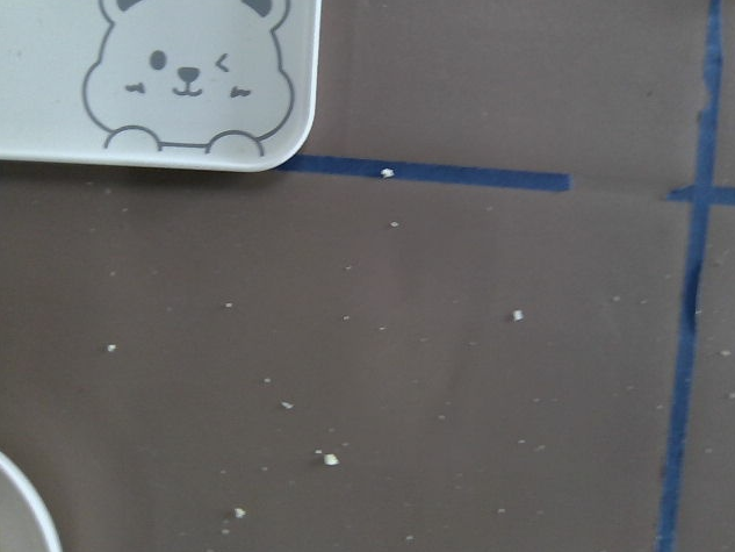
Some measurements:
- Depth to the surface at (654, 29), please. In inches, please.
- 11.5 inches
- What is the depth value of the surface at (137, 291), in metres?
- 0.300 metres
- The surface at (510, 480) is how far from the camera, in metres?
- 0.295 metres
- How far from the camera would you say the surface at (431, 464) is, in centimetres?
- 29.7 centimetres
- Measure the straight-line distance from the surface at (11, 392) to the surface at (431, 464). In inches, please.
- 9.4 inches
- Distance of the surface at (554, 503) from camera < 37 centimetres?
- yes
